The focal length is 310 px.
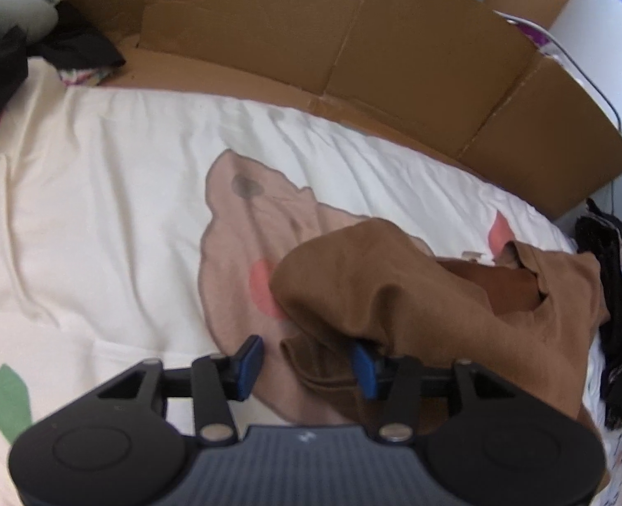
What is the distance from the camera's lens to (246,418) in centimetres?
13.7

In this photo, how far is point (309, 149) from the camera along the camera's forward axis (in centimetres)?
26.8

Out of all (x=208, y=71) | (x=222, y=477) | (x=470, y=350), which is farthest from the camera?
(x=208, y=71)

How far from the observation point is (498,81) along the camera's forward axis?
0.297m

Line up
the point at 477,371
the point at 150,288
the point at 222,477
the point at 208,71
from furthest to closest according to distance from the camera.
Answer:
the point at 208,71
the point at 150,288
the point at 477,371
the point at 222,477

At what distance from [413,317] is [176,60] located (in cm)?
44.5

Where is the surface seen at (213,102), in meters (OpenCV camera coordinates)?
(-0.096, -0.151, 0.269)

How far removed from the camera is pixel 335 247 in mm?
161

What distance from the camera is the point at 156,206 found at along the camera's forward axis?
7.33 inches

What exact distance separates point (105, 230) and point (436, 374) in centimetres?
19.6

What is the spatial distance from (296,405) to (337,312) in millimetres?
57

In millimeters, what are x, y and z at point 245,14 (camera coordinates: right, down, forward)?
(-81, -307, 298)

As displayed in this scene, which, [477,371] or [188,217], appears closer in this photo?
[477,371]

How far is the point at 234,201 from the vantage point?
0.206 meters

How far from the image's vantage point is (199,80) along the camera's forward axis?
0.325 m

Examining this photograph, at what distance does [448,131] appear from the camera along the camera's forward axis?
38.4 centimetres

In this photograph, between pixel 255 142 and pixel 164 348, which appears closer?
pixel 164 348

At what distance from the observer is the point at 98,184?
17.9 centimetres

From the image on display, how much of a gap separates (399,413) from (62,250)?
0.200 metres

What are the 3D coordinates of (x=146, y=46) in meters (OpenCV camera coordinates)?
(-0.241, -0.311, 0.330)

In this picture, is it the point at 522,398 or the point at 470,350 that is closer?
the point at 522,398

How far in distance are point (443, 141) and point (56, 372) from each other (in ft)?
1.610
